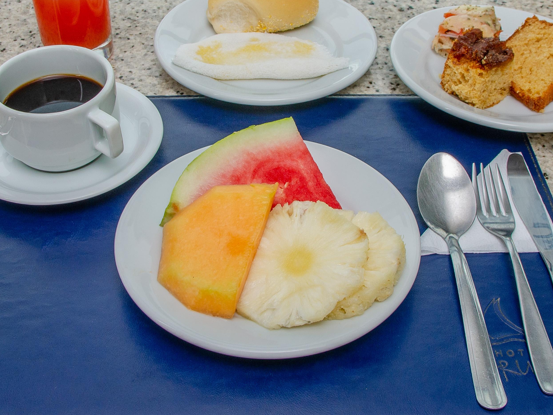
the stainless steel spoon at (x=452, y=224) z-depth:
51.5 centimetres
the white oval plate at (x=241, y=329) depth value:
43.6 centimetres
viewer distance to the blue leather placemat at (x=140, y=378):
43.9 centimetres
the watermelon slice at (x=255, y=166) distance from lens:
51.7 centimetres
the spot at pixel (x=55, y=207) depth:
53.7 centimetres
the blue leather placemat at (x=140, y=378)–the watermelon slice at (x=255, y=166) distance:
15.1 centimetres
